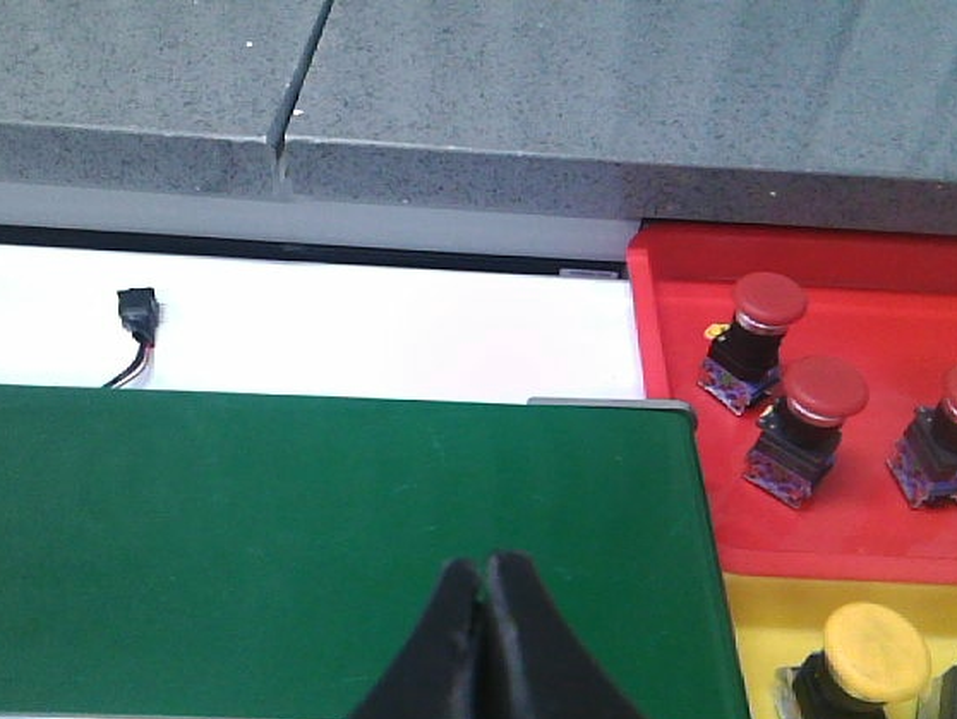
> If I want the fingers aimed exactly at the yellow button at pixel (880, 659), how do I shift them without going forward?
right 0.14 m and down 0.13 m
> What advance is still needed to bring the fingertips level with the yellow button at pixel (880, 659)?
0.15 m
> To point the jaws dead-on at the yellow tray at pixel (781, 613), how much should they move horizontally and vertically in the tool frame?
right 0.13 m and down 0.16 m
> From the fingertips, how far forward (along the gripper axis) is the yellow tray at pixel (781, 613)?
0.23 m
